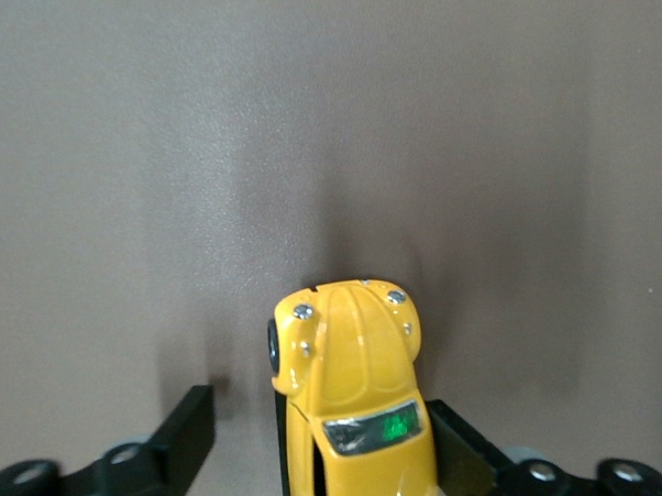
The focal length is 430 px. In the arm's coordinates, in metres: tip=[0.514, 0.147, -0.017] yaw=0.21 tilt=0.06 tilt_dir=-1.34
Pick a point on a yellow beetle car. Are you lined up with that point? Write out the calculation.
Yellow beetle car: at (356, 438)
Going straight down, the gripper lands at: (321, 398)
Error right in the image ≈ 0.013 m
Error up in the image ≈ 0.015 m, after correcting for the viewing angle (in raw pixels, the point is below the landing spot)
Image right, in the arm's axes = (cos(yaw), sin(yaw)) = (cos(0.21), sin(0.21)) = (0.978, 0.208)
Image up, in the arm's axes = (-sin(yaw), cos(yaw)) = (-0.208, 0.978)
Move = error right · image right + error up · image up = 0.013 · (0.978, 0.208) + 0.015 · (-0.208, 0.978) = (0.010, 0.017) m
Target = tip + move = (0.514, 0.147) + (0.010, 0.017) = (0.524, 0.164) m
Length of the move = √(0.010² + 0.017²) = 0.01972 m
Lined up (within 0.02 m)? 0.01972 < 0.02, so yes
